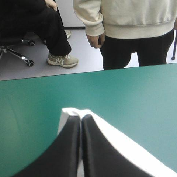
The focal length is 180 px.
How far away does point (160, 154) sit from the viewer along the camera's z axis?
1.445 feet

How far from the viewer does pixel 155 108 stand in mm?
516

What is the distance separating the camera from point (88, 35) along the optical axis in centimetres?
77.3

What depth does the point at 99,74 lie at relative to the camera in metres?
0.59

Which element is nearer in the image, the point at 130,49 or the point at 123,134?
the point at 123,134

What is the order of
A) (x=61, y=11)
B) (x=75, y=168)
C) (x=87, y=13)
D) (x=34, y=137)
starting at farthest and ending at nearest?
(x=61, y=11) > (x=87, y=13) > (x=34, y=137) > (x=75, y=168)

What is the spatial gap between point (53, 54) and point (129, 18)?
2.961ft

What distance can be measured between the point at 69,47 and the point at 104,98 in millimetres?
1024

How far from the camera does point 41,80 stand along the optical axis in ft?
1.90

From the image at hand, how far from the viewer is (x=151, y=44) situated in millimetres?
823

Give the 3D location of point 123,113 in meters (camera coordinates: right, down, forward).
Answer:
(0.095, 0.068, 0.505)

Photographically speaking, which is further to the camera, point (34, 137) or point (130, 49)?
point (130, 49)

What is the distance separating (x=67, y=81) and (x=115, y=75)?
156 millimetres

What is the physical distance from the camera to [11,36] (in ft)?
4.33

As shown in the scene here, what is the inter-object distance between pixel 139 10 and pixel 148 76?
0.26 meters

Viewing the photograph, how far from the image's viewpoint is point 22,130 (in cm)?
47.3

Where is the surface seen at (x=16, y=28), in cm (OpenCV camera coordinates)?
(-49.4, -41.1, 122.5)
